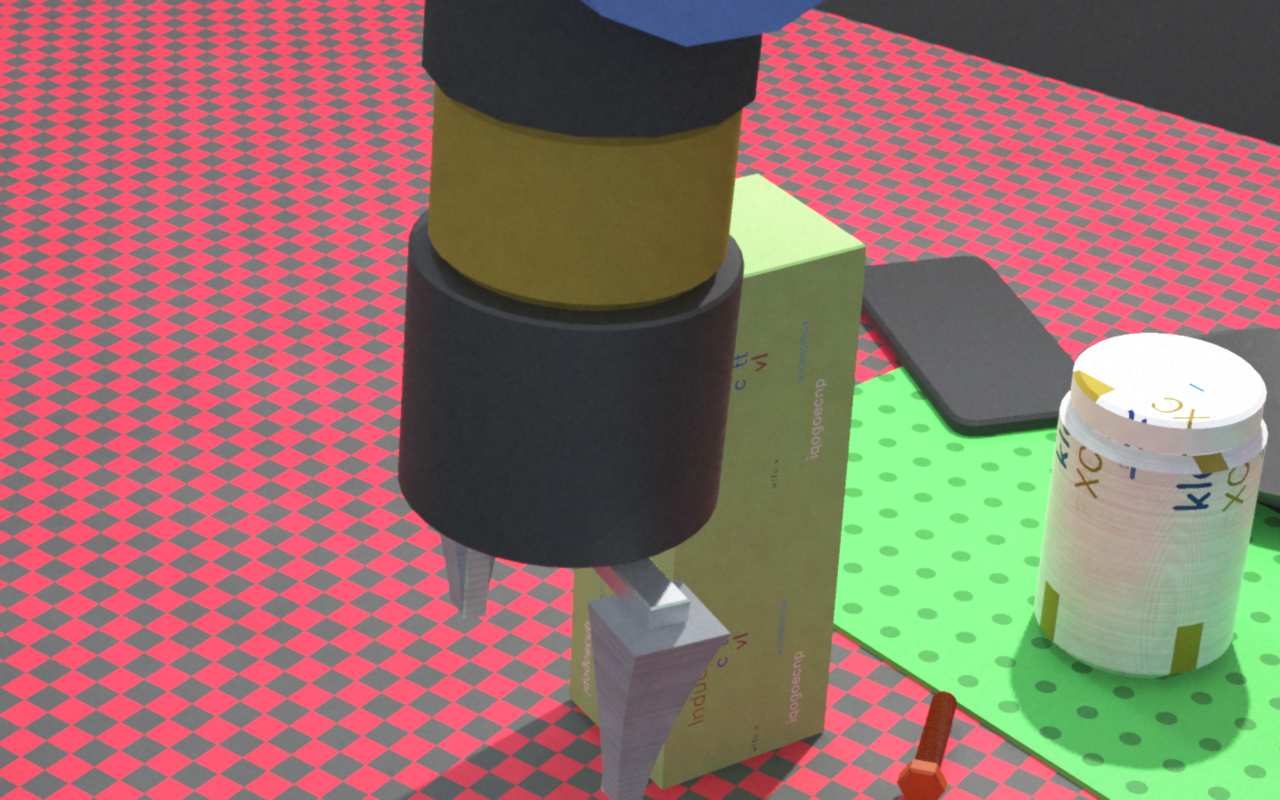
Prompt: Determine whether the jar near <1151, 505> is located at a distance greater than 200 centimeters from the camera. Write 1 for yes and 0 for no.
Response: 0

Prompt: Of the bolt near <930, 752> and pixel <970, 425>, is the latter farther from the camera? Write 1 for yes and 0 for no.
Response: 1

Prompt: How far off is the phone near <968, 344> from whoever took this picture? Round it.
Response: 130 centimeters.

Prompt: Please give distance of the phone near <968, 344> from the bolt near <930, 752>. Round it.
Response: 33 centimeters.

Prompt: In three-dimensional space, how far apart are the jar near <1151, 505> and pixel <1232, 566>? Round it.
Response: 5 centimeters.

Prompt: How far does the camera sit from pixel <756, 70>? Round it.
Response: 56 centimeters.

